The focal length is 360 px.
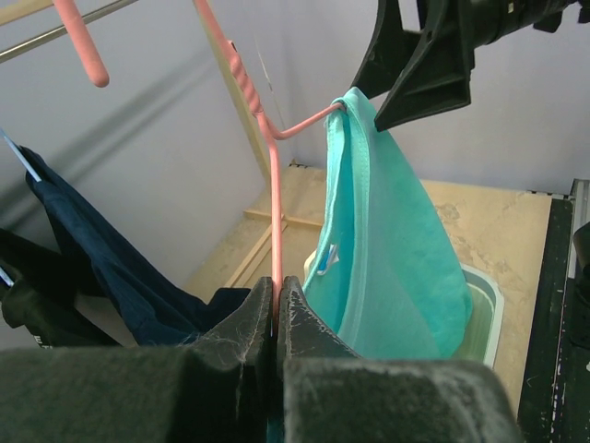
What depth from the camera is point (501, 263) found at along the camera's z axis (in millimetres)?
674

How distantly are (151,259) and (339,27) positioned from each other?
0.657 metres

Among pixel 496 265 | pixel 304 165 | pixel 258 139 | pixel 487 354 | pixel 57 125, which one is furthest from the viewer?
pixel 304 165

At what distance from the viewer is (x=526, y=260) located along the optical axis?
0.664 meters

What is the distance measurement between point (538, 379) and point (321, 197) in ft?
1.997

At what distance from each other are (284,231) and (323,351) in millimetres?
871

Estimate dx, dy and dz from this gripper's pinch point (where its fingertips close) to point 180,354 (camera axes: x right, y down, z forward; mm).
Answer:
(-4, -12, -112)

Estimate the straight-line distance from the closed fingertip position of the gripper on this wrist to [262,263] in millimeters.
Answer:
696

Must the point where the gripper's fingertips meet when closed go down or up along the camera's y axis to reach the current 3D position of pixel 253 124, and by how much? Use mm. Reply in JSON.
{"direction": "up", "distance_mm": 230}

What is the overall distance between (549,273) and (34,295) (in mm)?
750

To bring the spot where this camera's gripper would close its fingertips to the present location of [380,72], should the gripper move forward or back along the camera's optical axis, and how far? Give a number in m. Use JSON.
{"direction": "forward", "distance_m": 0.228}

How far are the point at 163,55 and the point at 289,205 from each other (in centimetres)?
45.8

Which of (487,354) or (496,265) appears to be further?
(496,265)

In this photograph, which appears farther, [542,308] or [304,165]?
[304,165]

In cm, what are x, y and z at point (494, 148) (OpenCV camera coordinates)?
(43.3, -17.0, 79.0)

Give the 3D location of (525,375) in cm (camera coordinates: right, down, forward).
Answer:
(34.1, 22.6, 53.4)

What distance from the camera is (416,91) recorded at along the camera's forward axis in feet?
0.993

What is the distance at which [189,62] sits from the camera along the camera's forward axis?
30.46 inches

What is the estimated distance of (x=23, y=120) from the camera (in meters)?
0.551

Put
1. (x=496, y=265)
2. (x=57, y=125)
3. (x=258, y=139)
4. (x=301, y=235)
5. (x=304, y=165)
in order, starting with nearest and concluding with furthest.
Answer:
(x=57, y=125)
(x=496, y=265)
(x=258, y=139)
(x=301, y=235)
(x=304, y=165)

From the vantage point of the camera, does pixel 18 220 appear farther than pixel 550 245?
No

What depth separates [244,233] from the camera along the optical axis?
37.18 inches

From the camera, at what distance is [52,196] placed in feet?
1.110

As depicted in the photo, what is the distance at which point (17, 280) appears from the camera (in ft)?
0.952

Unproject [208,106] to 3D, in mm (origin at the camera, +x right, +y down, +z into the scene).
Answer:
(-213, -277, 839)

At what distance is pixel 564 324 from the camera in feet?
1.859

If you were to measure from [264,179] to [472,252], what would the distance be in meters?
0.593
